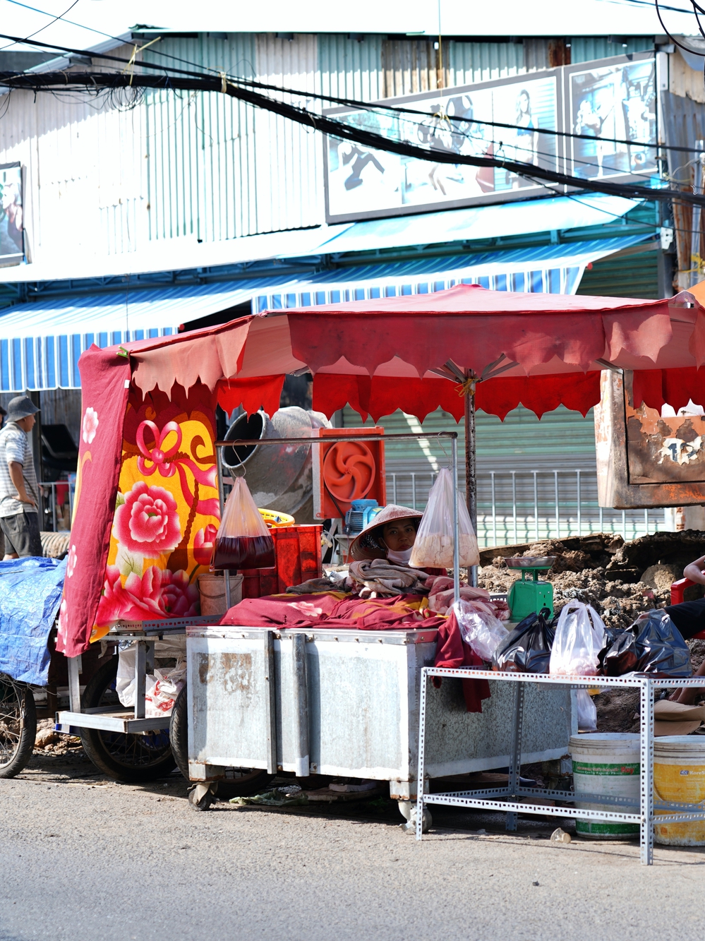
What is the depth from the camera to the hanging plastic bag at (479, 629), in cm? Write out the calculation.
Edge pixels: (453, 603), (498, 647)
Real size across the view ≈ 30.7 cm
Size in the image = √((498 - 453)² + (647 - 603)²) = 63 px
Focal length ≈ 1330 px
Distance from the camera = focal length × real size / size in the image = 1330 × 30.7 / 63 = 648.1 cm
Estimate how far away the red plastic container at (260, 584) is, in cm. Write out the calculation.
Edge pixels: (242, 586), (285, 586)
Real size across the view ≈ 26.1 cm
Size in the image = 285 - 242 = 43 px
Distance from the camera = focal length × real size / size in the image = 1330 × 26.1 / 43 = 807.3 cm
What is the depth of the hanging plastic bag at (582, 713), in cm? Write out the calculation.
Edge pixels: (581, 688), (588, 732)
Real size across the view ≈ 24.9 cm
Size in the image = √((588 - 581)² + (732 - 688)²) = 45 px
Distance from the camera = focal length × real size / size in the image = 1330 × 24.9 / 45 = 735.9 cm
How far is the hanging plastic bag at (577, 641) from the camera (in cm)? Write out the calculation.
Edge pixels: (584, 602), (567, 675)
Real size across the view ≈ 34.6 cm
Size in the image = √((584 - 567)² + (675 - 602)²) = 75 px
Distance from the camera = focal length × real size / size in the image = 1330 × 34.6 / 75 = 613.6 cm
